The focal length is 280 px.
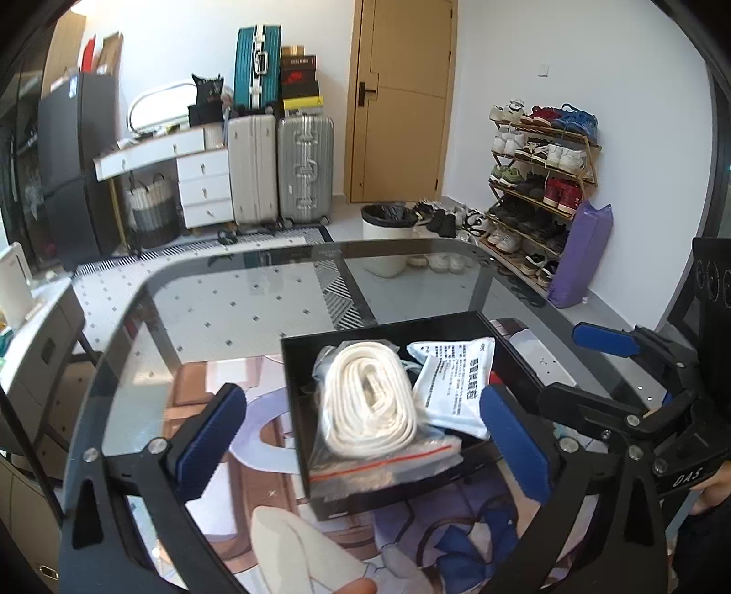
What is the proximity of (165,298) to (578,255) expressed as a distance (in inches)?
61.92

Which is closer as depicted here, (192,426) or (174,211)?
(192,426)

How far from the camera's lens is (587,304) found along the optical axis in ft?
4.04

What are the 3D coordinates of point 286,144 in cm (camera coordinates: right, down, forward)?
(-46.7, -96.2, 145.3)

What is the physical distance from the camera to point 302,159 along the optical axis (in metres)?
1.53

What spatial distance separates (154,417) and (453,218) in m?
1.99

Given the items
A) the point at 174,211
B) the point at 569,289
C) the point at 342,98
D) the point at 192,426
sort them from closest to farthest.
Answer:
the point at 192,426
the point at 569,289
the point at 174,211
the point at 342,98

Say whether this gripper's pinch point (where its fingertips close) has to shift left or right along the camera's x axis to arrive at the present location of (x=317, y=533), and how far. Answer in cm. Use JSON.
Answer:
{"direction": "left", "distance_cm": 3.2}

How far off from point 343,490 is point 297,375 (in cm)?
10.9

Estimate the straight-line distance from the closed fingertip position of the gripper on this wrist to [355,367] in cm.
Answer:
5.5

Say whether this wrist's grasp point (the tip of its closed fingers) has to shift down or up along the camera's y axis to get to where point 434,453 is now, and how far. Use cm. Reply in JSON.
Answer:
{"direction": "down", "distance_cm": 4.9}

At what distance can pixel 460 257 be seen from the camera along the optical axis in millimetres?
580

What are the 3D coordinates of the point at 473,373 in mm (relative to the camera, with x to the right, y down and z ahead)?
(80, 51, 190)

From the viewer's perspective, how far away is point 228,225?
1672mm

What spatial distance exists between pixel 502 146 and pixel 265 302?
65.45 inches

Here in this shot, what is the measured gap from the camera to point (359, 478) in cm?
12.6

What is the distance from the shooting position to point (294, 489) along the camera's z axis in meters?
0.17

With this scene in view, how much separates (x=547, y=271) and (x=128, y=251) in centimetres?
272.6

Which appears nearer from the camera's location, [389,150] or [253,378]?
[253,378]

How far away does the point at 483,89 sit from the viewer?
1.60m

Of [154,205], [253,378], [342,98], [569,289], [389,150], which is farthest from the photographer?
[389,150]

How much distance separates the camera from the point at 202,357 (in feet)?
0.91

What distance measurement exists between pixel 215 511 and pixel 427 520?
0.511ft

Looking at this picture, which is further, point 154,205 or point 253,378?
point 154,205

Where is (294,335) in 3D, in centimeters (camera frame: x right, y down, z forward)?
(-8.2, 3.7, 32.3)

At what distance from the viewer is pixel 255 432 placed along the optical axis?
207mm

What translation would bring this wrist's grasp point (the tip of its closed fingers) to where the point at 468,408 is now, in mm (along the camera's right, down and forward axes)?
(70, 35, 38)
